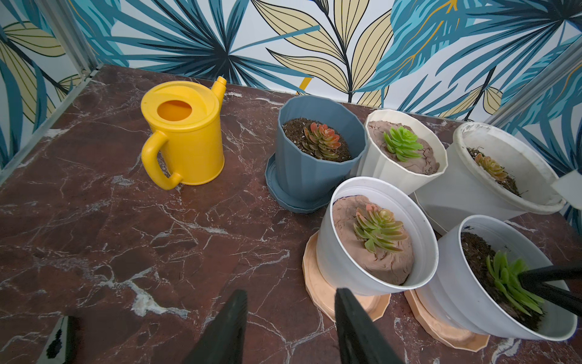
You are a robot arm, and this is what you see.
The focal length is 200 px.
Q1. how far between the yellow watering can near column 185, row 138 and the bright green succulent near column 507, row 280
Reply in plain English.
A1. The distance separating the yellow watering can near column 185, row 138 and the bright green succulent near column 507, row 280 is roughly 17 inches.

Q2. What is the depth value of pixel column 194, row 69? Reply in plain English.
A2. The depth at pixel column 194, row 69 is 20 inches.

Q3. Please tell me the depth of the bright green succulent near column 507, row 280 as seen from the camera. Reply in plain English.
A3. The estimated depth of the bright green succulent near column 507, row 280 from the camera is 10 inches.

Q4. Of pixel column 135, row 66 and the yellow watering can near column 185, row 138, which is a longer way from the camera? Reply in plain English.
A4. Seen from the camera, of pixel column 135, row 66 and the yellow watering can near column 185, row 138 the further one is pixel column 135, row 66.

Q5. the depth at pixel column 402, row 70? Reply in plain English.
A5. From the lens, pixel column 402, row 70 is about 22 inches away.

Q6. What's the z-distance of pixel column 80, row 203 from the camera? Reply in plain English.
A6. Seen from the camera, pixel column 80, row 203 lies at a depth of 11 inches.

Q7. Length of the straight line joining pixel column 49, row 254 and pixel column 135, row 66? Reply in plain English.
A7. The vector from pixel column 49, row 254 to pixel column 135, row 66 has a length of 17 inches.

